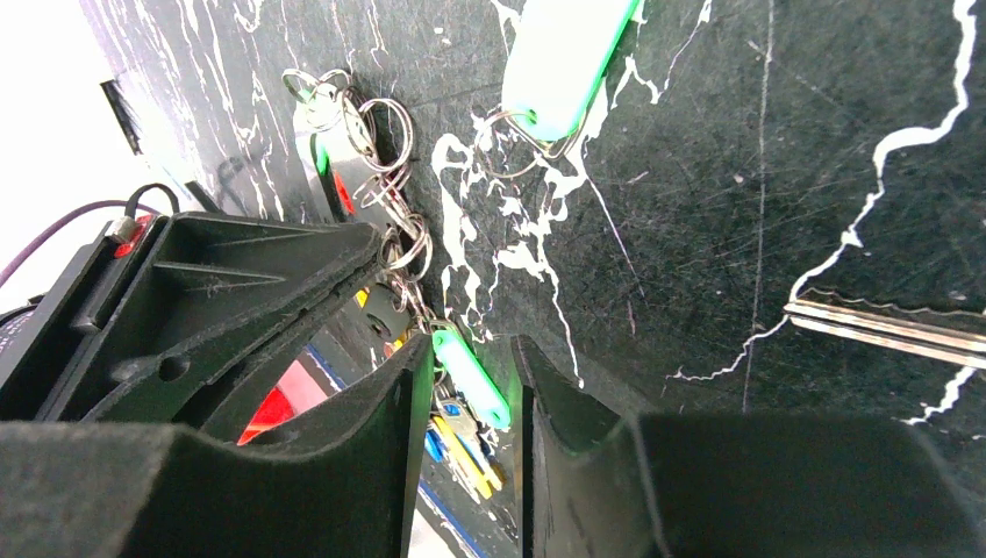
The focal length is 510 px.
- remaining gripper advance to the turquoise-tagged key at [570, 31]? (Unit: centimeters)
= 1.9
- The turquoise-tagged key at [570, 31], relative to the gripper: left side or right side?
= right
